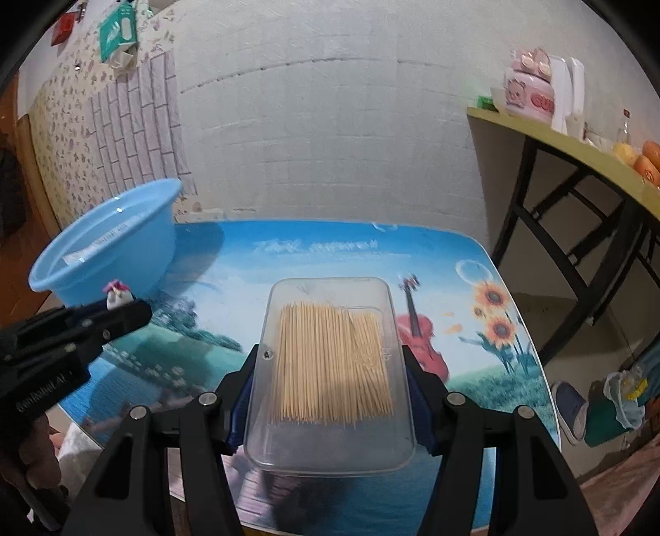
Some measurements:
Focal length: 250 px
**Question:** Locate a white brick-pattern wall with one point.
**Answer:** (330, 124)

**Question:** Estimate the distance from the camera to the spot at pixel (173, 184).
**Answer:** 0.272 m

